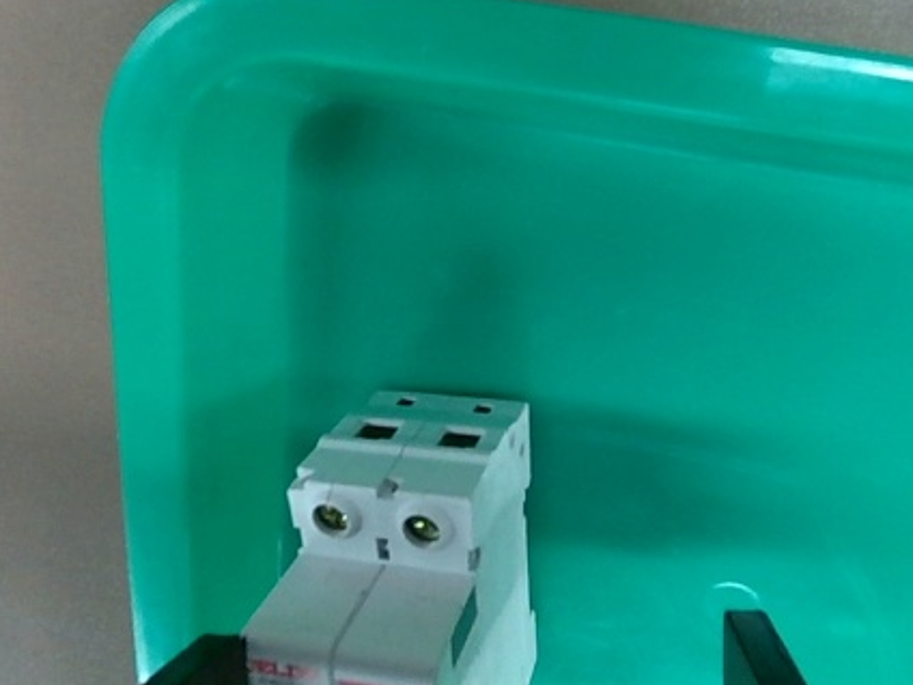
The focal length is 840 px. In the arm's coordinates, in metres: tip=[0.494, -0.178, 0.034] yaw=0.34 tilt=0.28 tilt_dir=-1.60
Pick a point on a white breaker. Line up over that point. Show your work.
White breaker: pixel (397, 645)
Going straight down, the gripper lands at: (484, 630)
Error right in the image ≈ -0.011 m
Error up in the image ≈ 0.016 m
Image right, in the arm's axes = (cos(yaw), sin(yaw)) = (cos(0.34), sin(0.34)) = (0.943, 0.333)
Image up, in the arm's axes = (-sin(yaw), cos(yaw)) = (-0.333, 0.943)
Move = error right × image right + error up × image up = -0.011 × (0.943, 0.333) + 0.016 × (-0.333, 0.943) = (-0.016, 0.011) m
New position = tip + move = (0.494, -0.178) + (-0.016, 0.011) = (0.478, -0.167) m
Length of the move = √((-0.016)² + 0.011²) = 0.019 m
Lined up already (within 0.02 m)? 0.019 < 0.02, so yes
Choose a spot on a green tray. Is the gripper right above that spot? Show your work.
Green tray: pixel (877, 343)
Going straight down, the gripper lands at: (484, 630)
Error right in the image ≈ 0.078 m
Error up in the image ≈ 0.049 m
Image right, in the arm's axes = (cos(yaw), sin(yaw)) = (cos(0.34), sin(0.34)) = (0.943, 0.333)
Image up, in the arm's axes = (-sin(yaw), cos(yaw)) = (-0.333, 0.943)
Move = error right × image right + error up × image up = 0.078 × (0.943, 0.333) + 0.049 × (-0.333, 0.943) = (0.057, 0.072) m
New position = tip + move = (0.494, -0.178) + (0.057, 0.072) = (0.551, -0.106) m
Length of the move = √(0.057² + 0.072²) = 0.092 m
Lined up (within 0.02 m)? 0.092 ≥ 0.02, so no
